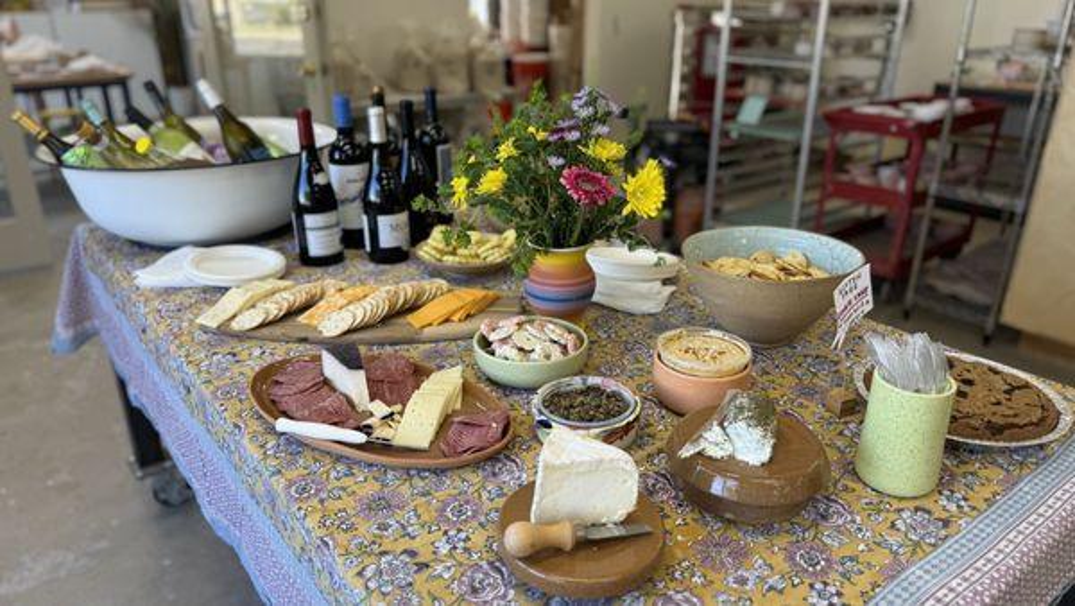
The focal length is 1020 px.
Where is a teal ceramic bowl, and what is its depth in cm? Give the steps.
Location: (764, 296)
Opposite edges: (690, 280), (860, 266)
Span in pixels = √((860 − 690)² + (280 − 266)²) = 171 px
Real span ≈ 25.7 cm
Depth = focal length × real span / span in pixels = 1020 × 25.7 / 171 = 153.3 cm
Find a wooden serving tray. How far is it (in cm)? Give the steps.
Location: (380, 330)
Opposite edges: (201, 327), (520, 312)
Span in pixels = √((520 − 201)² + (327 − 312)²) = 319 px
Real span ≈ 51.1 cm
Depth = focal length × real span / span in pixels = 1020 × 51.1 / 319 = 163.4 cm
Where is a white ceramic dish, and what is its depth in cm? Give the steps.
Location: (196, 192)
Opposite edges: (81, 207), (332, 138)
Span in pixels = √((332 − 81)² + (207 − 138)²) = 260 px
Real span ≈ 48.7 cm
Depth = focal length × real span / span in pixels = 1020 × 48.7 / 260 = 191.1 cm
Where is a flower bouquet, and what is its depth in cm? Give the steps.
Location: (554, 178)
Opposite edges: (418, 203), (663, 176)
Span in pixels = √((663 − 418)² + (203 − 176)²) = 246 px
Real span ≈ 36.1 cm
Depth = focal length × real span / span in pixels = 1020 × 36.1 / 246 = 149.7 cm
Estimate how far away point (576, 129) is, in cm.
145.1
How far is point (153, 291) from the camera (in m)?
1.788
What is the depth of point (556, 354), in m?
1.460
